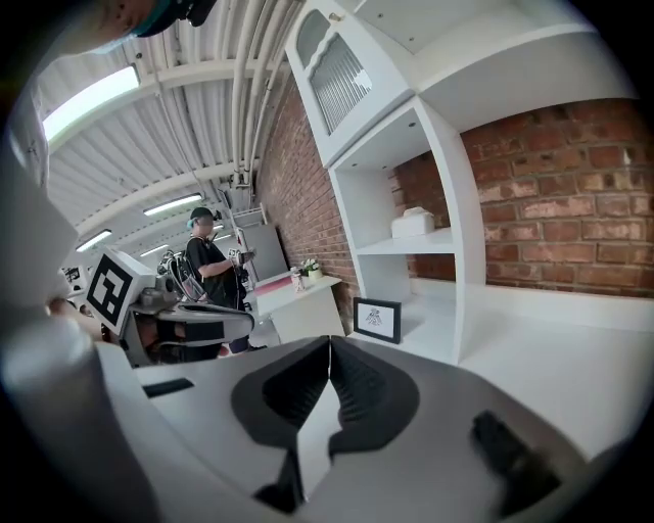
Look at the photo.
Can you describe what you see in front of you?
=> Beyond my dark gripper jaws there is a white shelving unit against a red brick wall, with a framed picture on it, and a person in dark clothes standing near some equipment under a white corrugated ceiling.
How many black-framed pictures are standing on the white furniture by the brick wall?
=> Just one.
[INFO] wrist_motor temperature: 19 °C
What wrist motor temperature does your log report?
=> 19 °C
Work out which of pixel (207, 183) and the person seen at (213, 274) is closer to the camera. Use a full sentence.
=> Measured from the camera, the closer of pixel (207, 183) and the person seen at (213, 274) is the person seen at (213, 274).
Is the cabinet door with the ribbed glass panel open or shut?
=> The cabinet door looks shut.
